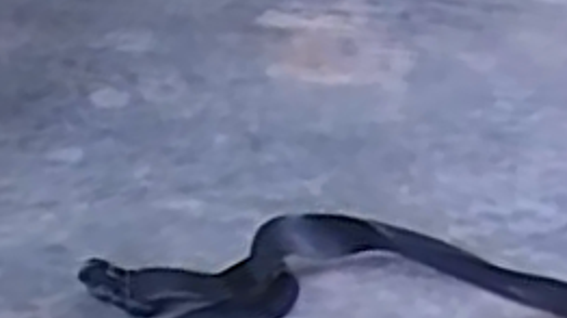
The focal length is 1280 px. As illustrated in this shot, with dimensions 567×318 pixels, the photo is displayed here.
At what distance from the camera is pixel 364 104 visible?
104.0cm

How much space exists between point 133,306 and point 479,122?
39.6cm

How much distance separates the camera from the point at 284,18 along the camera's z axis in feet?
3.877

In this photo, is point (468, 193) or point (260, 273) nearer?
point (260, 273)

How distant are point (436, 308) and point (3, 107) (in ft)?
1.257

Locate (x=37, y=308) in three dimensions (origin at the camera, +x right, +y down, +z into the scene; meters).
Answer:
(-0.146, 0.089, 0.758)

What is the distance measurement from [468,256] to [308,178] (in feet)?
0.471

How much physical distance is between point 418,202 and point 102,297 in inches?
10.60

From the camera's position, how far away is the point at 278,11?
1.191 metres

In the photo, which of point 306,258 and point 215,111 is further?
point 215,111

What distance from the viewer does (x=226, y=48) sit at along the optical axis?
111.4 centimetres

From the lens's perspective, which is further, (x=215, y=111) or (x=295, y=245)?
(x=215, y=111)

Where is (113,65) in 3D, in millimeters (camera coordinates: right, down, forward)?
(-140, -77, 1051)

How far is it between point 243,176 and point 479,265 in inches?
7.28

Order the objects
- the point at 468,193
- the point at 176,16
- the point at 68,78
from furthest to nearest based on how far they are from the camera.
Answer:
1. the point at 176,16
2. the point at 68,78
3. the point at 468,193

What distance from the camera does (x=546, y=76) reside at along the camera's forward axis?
3.702 feet

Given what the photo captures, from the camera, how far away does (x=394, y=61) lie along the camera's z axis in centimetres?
112.6

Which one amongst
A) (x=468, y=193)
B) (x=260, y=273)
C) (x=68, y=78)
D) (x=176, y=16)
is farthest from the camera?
(x=176, y=16)

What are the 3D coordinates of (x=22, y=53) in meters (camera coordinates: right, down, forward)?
(-0.220, -0.089, 1.066)

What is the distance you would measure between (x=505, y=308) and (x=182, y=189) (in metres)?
0.237

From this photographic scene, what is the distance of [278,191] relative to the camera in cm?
91.4

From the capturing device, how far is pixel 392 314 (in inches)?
31.11

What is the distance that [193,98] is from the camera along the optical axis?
40.23 inches
